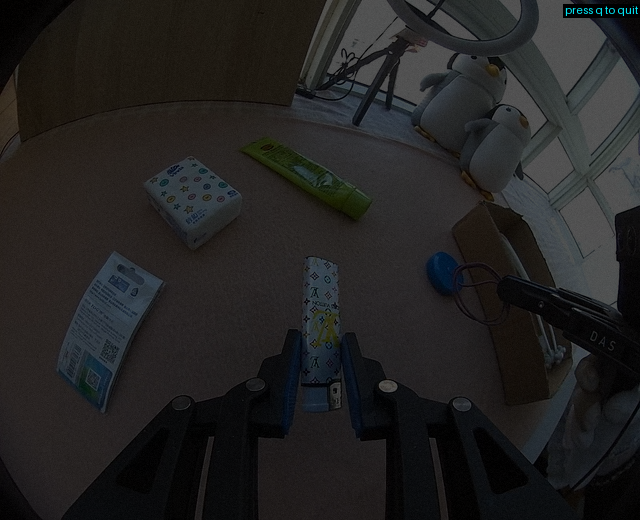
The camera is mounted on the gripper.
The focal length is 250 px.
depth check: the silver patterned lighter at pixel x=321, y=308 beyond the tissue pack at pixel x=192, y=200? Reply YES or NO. NO.
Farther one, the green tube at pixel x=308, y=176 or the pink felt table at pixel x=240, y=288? The green tube.
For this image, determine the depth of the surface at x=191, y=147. Approx. 21.9 cm.
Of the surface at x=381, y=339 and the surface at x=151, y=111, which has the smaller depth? The surface at x=381, y=339.
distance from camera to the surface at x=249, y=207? Approx. 20.6 cm.
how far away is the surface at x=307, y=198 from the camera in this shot Approx. 23.4 cm.
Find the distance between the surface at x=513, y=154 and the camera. Approx. 33.0 cm.
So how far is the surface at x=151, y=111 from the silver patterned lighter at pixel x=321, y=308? Approx. 36.3 cm.
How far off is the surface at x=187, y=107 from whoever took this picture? Approx. 25.4 cm.
